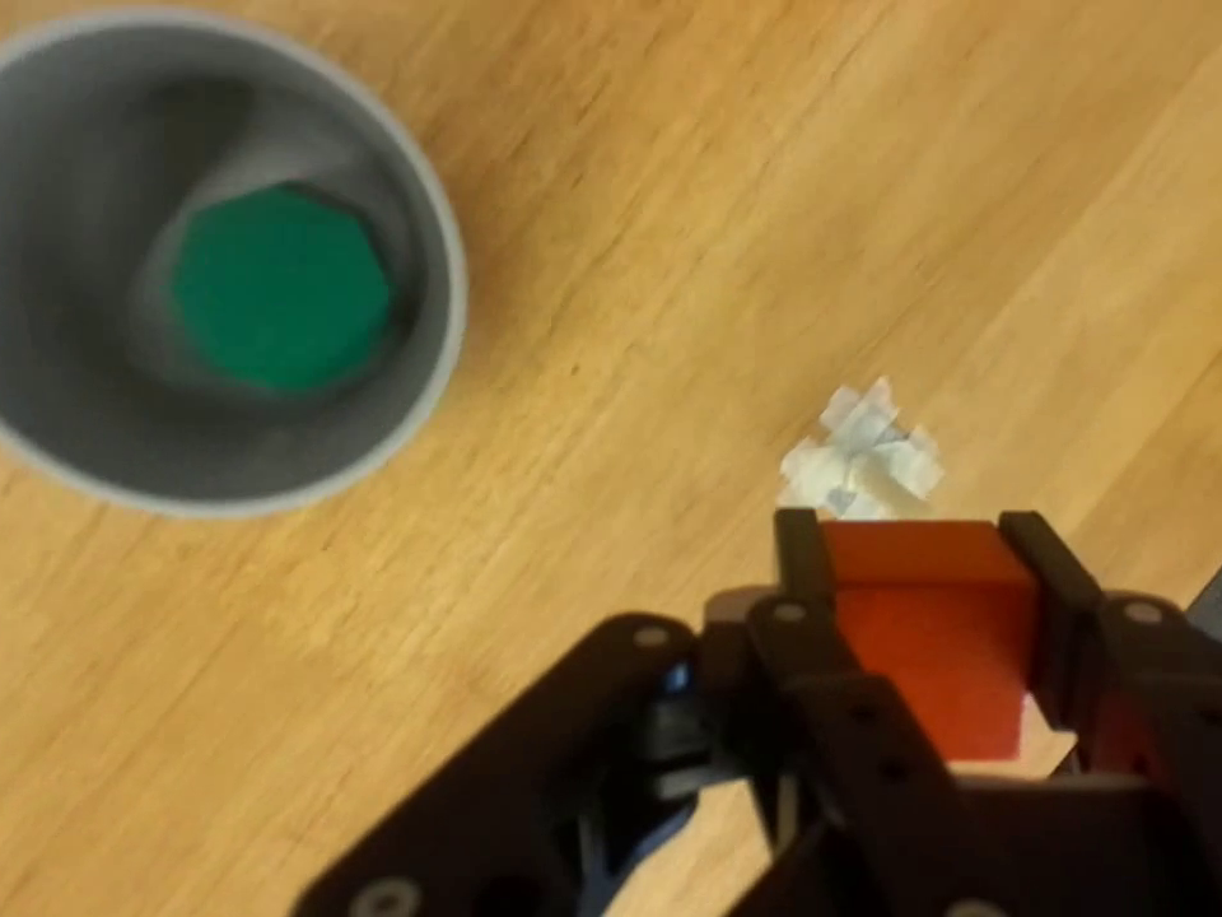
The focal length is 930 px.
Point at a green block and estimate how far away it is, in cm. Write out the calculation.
Location: (279, 271)
Endpoints: (183, 326), (377, 257)
Size in pixels = sqrt((377 - 183)**2 + (326 - 257)**2) = 206 px
Real size ~ 3.8 cm
Distance from the camera = focal length * real size / size in pixels = 930 * 3.8 / 206 = 17.2 cm
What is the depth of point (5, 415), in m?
0.160
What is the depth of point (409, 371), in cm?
19.1
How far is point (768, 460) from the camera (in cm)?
27.3
